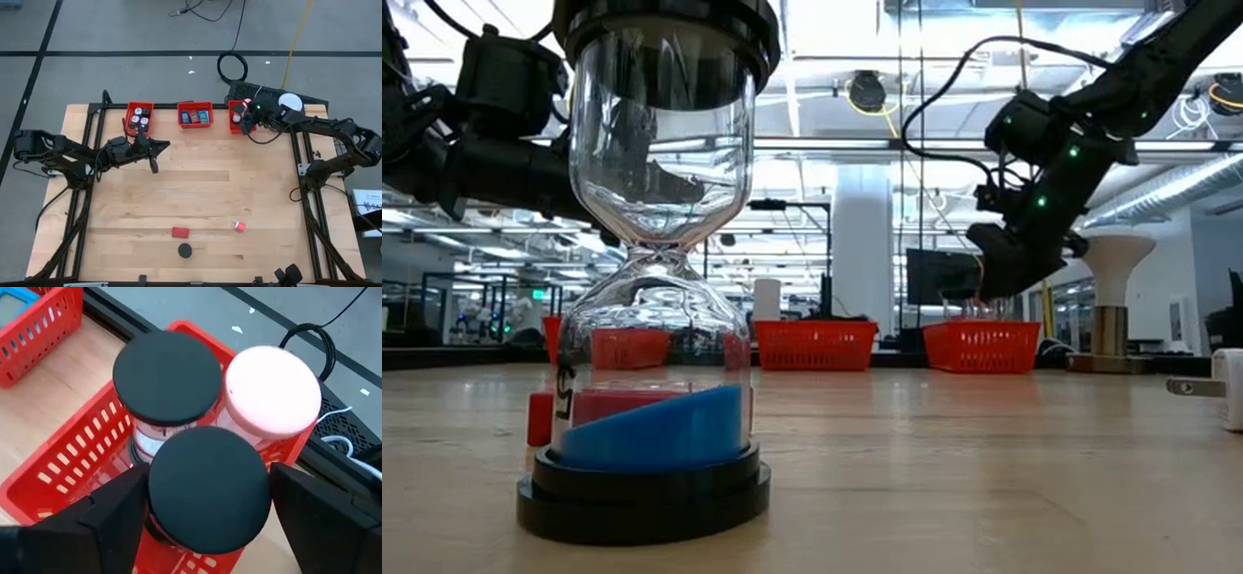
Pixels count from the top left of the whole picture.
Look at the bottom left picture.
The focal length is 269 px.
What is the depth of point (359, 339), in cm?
148.4
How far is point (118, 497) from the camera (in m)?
0.07
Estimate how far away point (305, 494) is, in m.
0.08
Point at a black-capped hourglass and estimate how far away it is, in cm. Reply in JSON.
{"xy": [207, 487], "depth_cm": 9.0}
